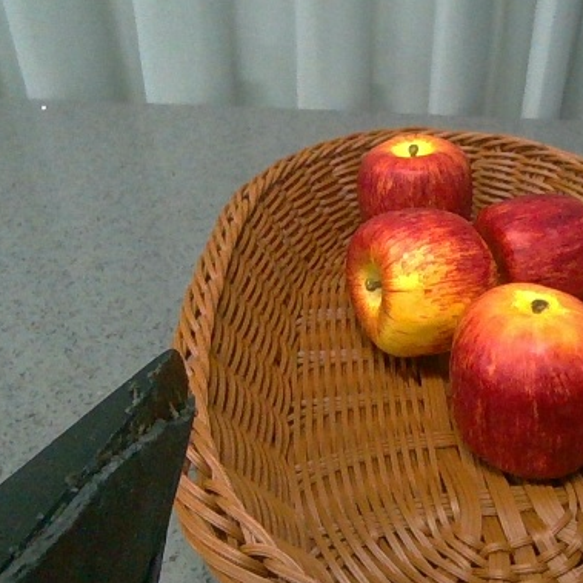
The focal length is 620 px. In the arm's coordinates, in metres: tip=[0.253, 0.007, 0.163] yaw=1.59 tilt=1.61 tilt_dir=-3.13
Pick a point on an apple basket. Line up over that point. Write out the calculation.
Apple basket: at (333, 474)
Going straight down, the gripper lands: below the picture
Gap right in the picture ≈ -0.023 m
Gap up in the picture ≈ 0.090 m
Picture right, in the arm's axes = (cos(yaw), sin(yaw)) = (cos(1.59), sin(1.59)) = (-0.019, 1.000)
Picture up, in the arm's axes = (-sin(yaw), cos(yaw)) = (-1.000, -0.019)
Move = gap right × picture right + gap up × picture up = -0.023 × (-0.019, 1.000) + 0.090 × (-1.000, -0.019) = (-0.090, -0.025) m
New position = tip + move = (0.253, 0.007) + (-0.090, -0.025) = (0.163, -0.018) m
Distance to move = √((-0.090)² + (-0.025)²) = 0.093 m
Lined up already (within 0.02 m)? 0.093 ≥ 0.02, so no
